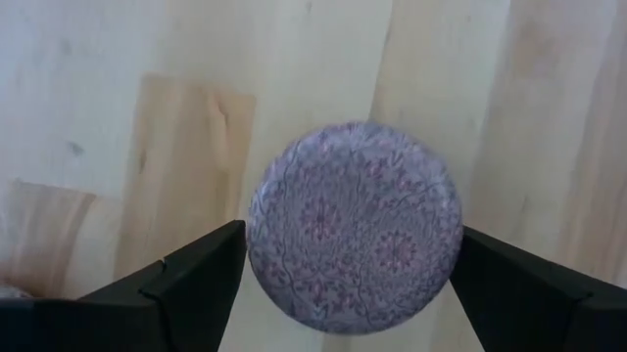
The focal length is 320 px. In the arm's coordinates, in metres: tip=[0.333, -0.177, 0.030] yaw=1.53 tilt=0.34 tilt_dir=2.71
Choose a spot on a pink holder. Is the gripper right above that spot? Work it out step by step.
Pink holder: pixel (355, 233)
Spot straight below the gripper: (345, 234)
Gap right in the image ≈ -0.002 m
Gap up in the image ≈ 0.005 m
Image right, in the arm's axes = (cos(yaw), sin(yaw)) = (cos(1.53), sin(1.53)) = (0.041, 0.999)
Image up, in the arm's axes = (-sin(yaw), cos(yaw)) = (-0.999, 0.041)
Move = gap right * image right + gap up * image up = -0.002 * (0.041, 0.999) + 0.005 * (-0.999, 0.041) = (-0.005, -0.002) m
Target = tip + move = (0.333, -0.177) + (-0.005, -0.002) = (0.328, -0.179) m
Length of the move = sqrt((-0.005)^2 + (-0.002)^2) = 0.005 m
Lined up (within 0.02 m)? 0.005 < 0.02, so yes
